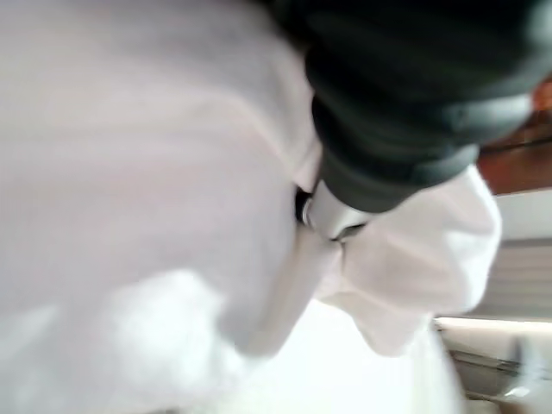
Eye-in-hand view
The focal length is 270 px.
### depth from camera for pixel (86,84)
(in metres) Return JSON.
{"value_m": 0.087}

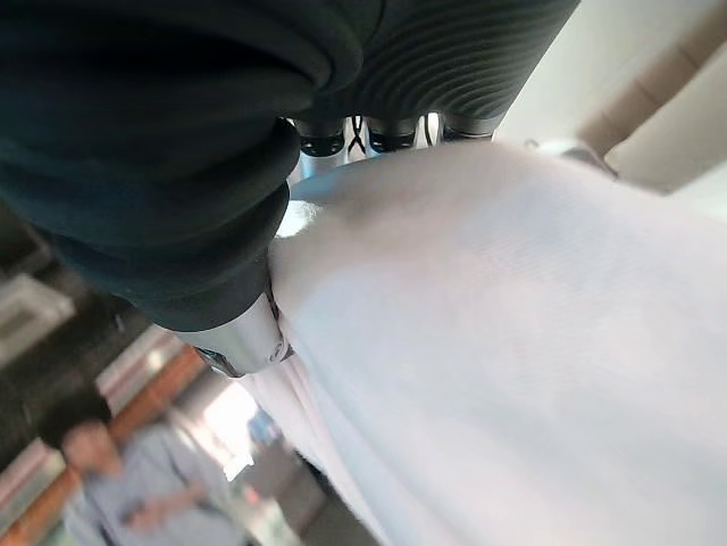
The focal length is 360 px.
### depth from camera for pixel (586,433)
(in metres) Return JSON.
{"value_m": 0.081}

